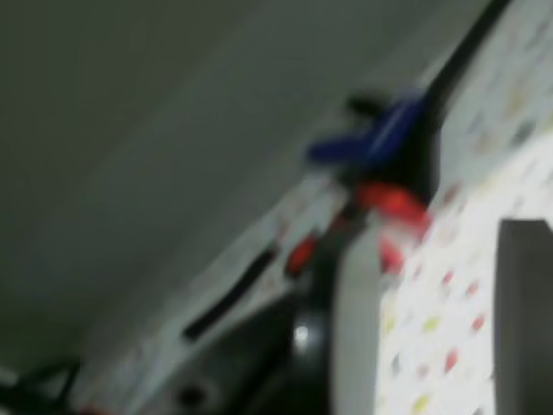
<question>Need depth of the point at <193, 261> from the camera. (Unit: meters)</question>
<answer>0.668 meters</answer>
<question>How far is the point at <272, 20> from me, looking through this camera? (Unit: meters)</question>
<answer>0.595 meters</answer>
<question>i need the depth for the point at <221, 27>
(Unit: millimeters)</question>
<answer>596 millimeters</answer>
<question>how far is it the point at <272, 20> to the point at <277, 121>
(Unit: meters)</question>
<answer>0.080 meters</answer>
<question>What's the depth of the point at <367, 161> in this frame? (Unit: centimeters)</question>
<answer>50.8 centimeters</answer>
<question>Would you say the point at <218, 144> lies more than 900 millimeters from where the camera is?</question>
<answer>no</answer>
